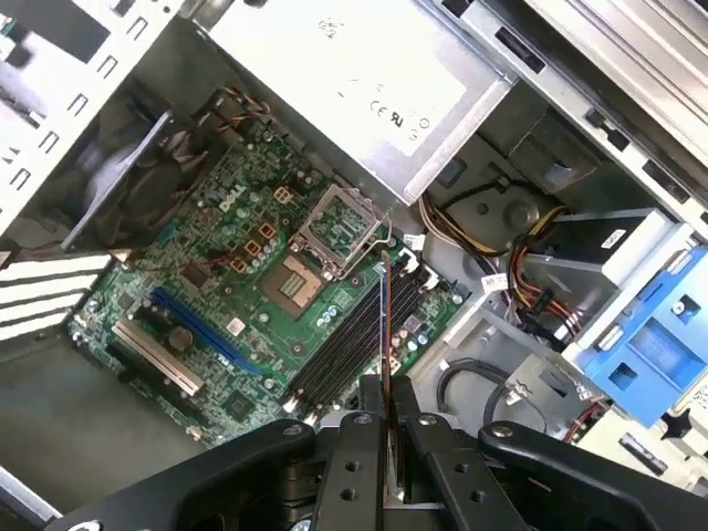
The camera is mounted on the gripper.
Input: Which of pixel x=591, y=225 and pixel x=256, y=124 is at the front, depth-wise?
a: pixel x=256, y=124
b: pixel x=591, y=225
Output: b
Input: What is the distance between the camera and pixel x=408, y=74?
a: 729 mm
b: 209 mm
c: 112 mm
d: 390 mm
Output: b
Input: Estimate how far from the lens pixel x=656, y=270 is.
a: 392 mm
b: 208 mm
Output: b
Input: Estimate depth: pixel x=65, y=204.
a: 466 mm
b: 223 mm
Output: b
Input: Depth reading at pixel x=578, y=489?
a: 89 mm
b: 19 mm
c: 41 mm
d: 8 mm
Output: a
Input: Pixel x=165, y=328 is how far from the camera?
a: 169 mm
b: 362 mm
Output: b
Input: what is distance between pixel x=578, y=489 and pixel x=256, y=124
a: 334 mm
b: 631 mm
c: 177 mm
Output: a
